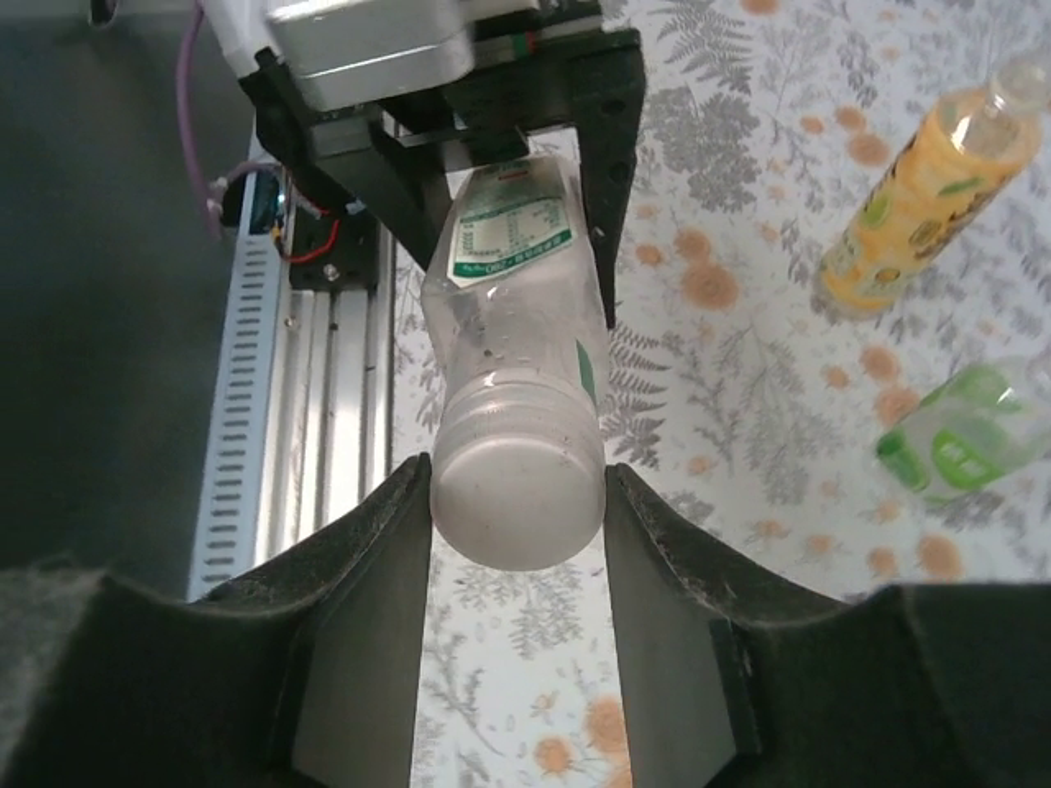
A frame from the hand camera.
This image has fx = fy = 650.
Before I pick it up, is the white cap at pixel [519, 460] wider than 2 centimeters?
(a) Yes
(b) No
(a)
